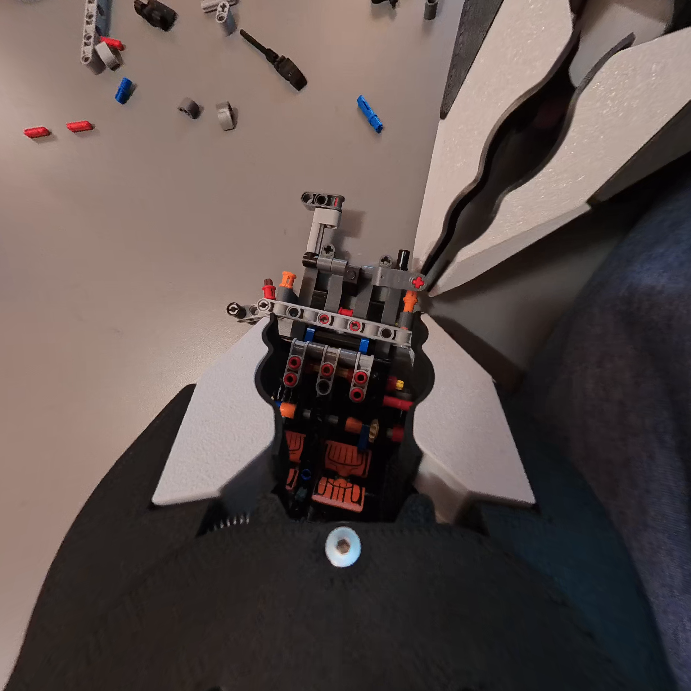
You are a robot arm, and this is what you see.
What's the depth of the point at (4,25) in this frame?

21.4 cm.

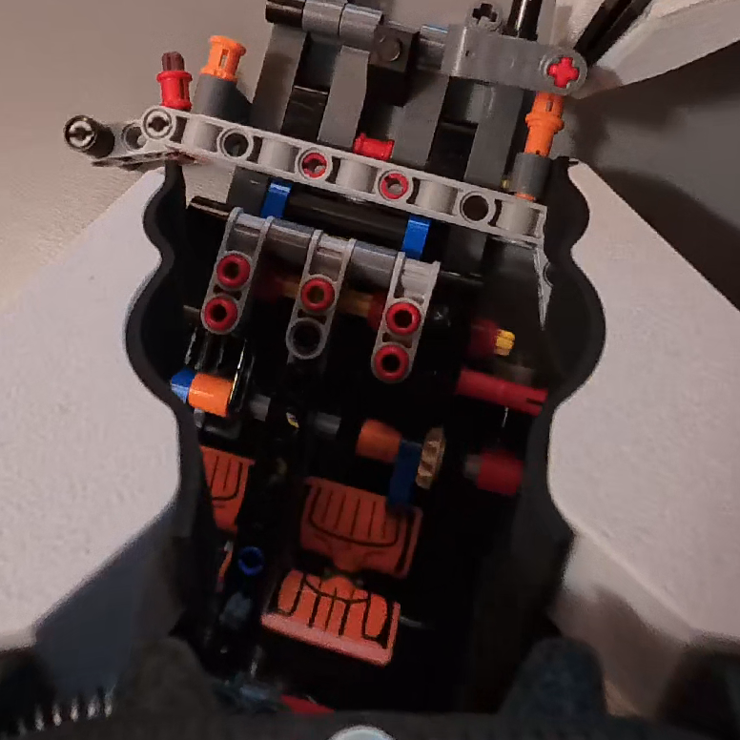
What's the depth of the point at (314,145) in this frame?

14.1 cm.

